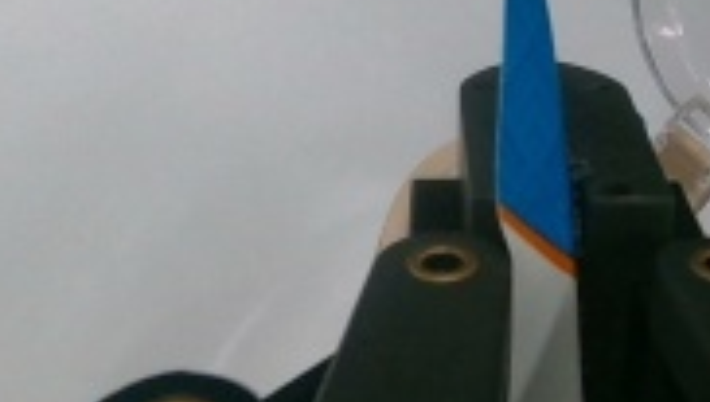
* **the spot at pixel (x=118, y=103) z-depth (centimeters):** 31.1
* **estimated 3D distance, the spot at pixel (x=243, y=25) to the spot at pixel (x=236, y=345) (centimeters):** 13.1
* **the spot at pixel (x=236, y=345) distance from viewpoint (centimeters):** 26.8
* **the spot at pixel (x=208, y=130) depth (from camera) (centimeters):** 30.8
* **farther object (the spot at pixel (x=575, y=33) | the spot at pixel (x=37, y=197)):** spot at pixel (x=575, y=33)
